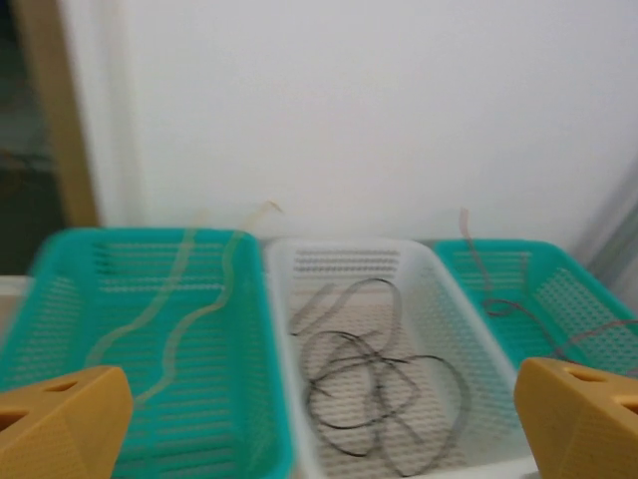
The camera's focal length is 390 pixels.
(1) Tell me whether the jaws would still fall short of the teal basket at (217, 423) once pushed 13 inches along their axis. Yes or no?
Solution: no
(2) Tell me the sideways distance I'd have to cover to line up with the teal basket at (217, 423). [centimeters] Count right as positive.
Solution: -11
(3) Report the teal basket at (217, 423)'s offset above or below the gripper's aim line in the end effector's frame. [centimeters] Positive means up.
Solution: -31
